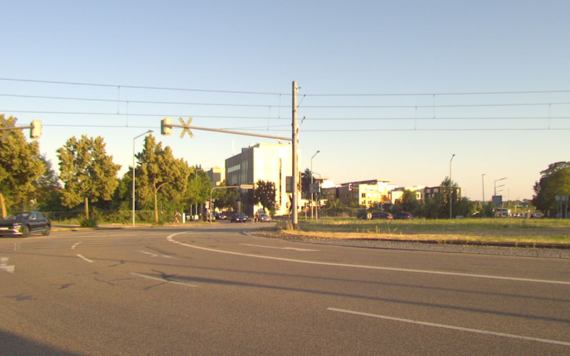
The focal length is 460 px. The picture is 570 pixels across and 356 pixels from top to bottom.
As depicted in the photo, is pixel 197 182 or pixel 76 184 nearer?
pixel 76 184

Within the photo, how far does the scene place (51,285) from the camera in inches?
365

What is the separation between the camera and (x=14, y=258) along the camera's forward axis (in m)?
15.0

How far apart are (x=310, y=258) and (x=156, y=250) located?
686 cm

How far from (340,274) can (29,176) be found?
35.4 meters

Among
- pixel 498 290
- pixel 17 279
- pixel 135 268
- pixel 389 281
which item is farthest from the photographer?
pixel 135 268

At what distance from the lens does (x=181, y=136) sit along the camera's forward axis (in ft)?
84.7

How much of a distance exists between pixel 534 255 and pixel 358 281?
6557 millimetres

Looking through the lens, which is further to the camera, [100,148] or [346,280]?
[100,148]

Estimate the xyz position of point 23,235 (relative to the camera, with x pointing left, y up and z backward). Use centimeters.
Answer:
(1612, -344, -2786)

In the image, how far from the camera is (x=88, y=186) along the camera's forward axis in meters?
43.8

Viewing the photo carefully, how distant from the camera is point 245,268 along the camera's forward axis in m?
11.4

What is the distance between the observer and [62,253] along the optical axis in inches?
650

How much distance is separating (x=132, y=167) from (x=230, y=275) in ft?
139

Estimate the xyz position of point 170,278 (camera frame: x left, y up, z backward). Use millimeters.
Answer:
(2512, -2151, -9898)

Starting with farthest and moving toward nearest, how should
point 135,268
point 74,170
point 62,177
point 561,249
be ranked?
point 74,170, point 62,177, point 561,249, point 135,268

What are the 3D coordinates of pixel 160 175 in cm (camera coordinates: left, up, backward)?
(1457, 28, -5324)

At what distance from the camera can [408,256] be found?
531 inches

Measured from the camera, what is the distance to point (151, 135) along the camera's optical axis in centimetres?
5420

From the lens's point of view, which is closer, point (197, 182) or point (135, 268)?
point (135, 268)

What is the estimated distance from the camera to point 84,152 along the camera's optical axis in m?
46.1

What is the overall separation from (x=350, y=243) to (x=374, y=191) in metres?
61.6

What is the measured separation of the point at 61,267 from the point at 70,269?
0.75 meters
